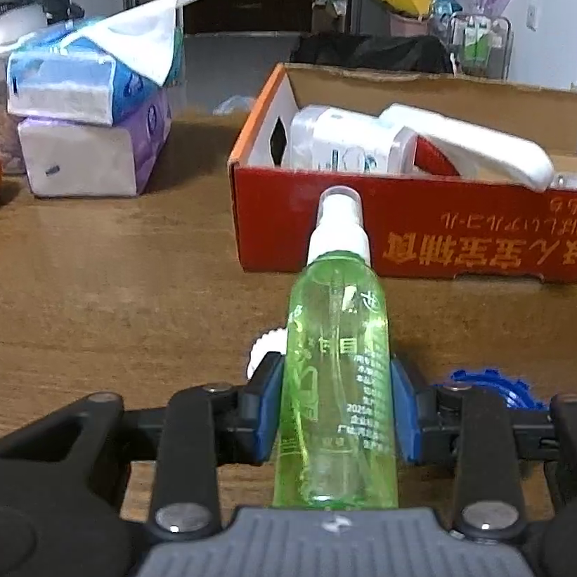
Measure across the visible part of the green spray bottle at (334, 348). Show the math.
Actual size ≈ 2.8 cm
Edges: (287, 348), (389, 348)
Size in the image = 389 - 287 = 102 px
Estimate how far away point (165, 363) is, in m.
0.253
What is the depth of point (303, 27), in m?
4.438
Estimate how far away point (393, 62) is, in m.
1.476
